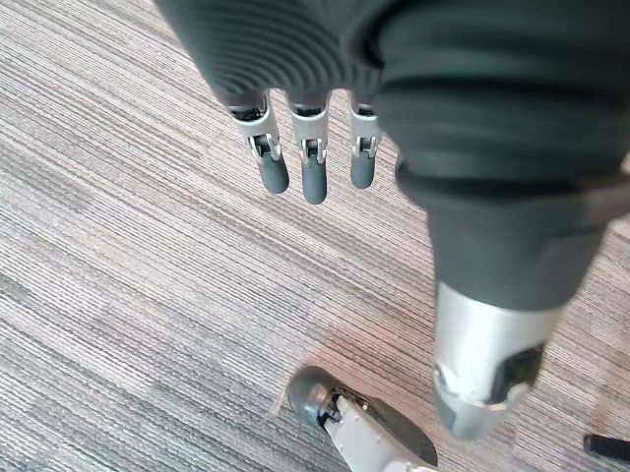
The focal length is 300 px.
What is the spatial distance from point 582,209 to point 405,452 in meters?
0.260

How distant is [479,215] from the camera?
0.054 metres

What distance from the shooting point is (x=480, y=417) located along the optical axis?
0.075 m

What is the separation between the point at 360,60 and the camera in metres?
0.063

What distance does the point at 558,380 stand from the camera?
0.432 metres

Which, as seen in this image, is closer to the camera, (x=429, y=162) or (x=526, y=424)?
(x=429, y=162)

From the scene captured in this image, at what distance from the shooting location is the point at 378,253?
0.448 metres

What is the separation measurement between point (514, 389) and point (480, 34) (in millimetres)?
73

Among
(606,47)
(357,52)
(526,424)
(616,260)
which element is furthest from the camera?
(616,260)

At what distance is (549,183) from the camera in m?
0.048

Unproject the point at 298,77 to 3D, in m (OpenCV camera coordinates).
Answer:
(-0.006, -0.043, 0.076)

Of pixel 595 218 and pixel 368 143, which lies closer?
pixel 595 218

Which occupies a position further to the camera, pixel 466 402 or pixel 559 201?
pixel 466 402

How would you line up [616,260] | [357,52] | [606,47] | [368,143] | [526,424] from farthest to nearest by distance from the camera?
[616,260], [526,424], [368,143], [357,52], [606,47]

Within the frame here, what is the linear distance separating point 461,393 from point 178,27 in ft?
0.348

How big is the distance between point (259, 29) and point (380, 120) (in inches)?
1.29

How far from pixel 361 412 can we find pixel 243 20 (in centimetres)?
33.3

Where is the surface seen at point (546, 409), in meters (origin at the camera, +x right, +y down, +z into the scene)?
(0.312, 0.231, 0.416)

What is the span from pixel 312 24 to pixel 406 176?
3.6 cm

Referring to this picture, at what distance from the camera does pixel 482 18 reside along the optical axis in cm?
4.2

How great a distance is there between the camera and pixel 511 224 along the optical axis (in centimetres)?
5.2

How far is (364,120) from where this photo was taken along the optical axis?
0.464 feet

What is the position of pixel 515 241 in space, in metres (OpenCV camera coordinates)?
(0.034, -0.001, 0.053)
